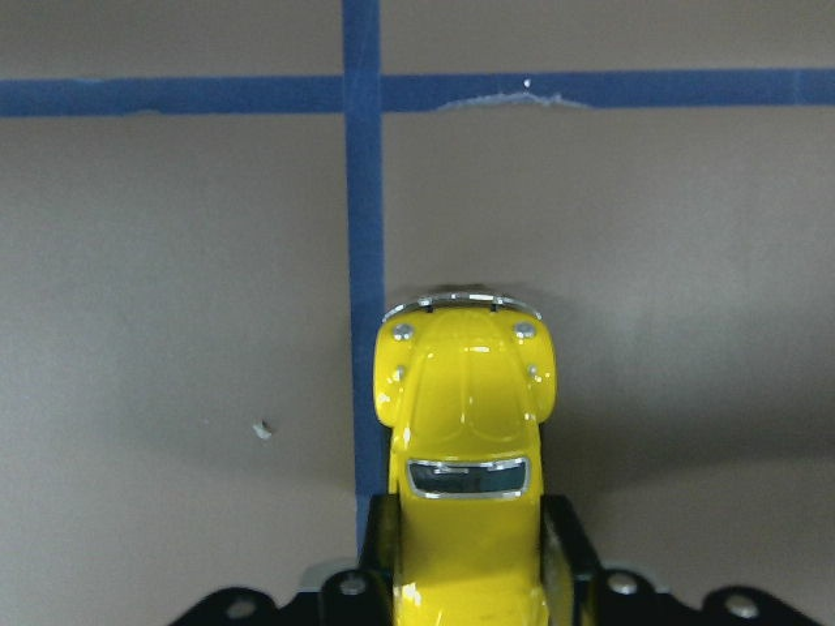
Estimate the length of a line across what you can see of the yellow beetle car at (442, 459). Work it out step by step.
True size ≈ 3.7 cm
Edges: (390, 459), (540, 459)
Apparent size = 540 − 390 = 150 px
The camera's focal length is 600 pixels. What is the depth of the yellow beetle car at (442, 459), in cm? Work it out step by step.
Distance = focal length × true size ÷ apparent size = 600 × 3.7 ÷ 150 = 14.8 cm
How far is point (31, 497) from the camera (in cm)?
18.3
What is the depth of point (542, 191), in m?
0.17
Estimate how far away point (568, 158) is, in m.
0.17
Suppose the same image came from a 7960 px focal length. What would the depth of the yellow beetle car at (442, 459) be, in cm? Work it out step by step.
Distance = focal length × true size ÷ apparent size = 7960 × 3.7 ÷ 150 = 196.3 cm
